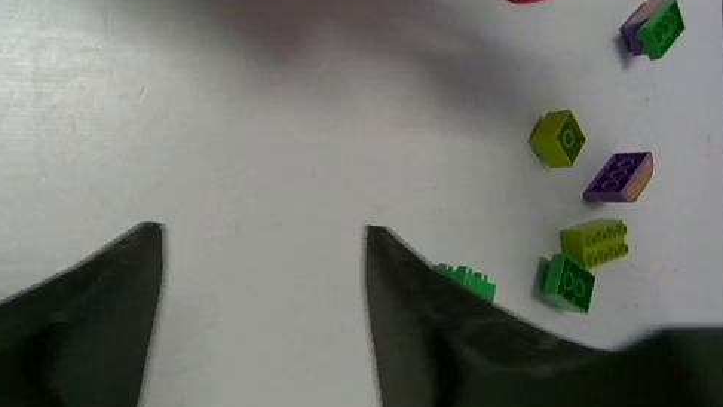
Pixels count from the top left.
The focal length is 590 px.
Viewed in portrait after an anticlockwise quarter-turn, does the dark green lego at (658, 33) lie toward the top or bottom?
top
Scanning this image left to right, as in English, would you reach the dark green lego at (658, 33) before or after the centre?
after
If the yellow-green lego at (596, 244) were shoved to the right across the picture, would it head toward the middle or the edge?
the edge
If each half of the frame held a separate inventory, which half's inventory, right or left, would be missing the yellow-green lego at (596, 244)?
left
